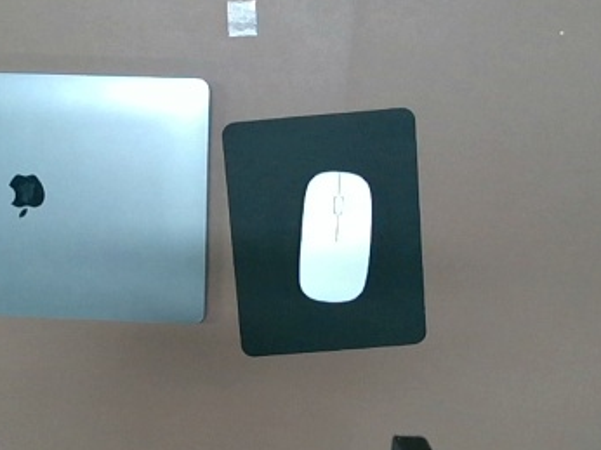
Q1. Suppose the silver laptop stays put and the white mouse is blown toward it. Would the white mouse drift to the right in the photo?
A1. No

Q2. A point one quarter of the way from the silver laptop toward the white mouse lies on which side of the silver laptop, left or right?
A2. Right

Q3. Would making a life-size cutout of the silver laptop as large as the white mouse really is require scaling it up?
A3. No

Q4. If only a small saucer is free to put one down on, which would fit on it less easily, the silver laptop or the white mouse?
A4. The silver laptop

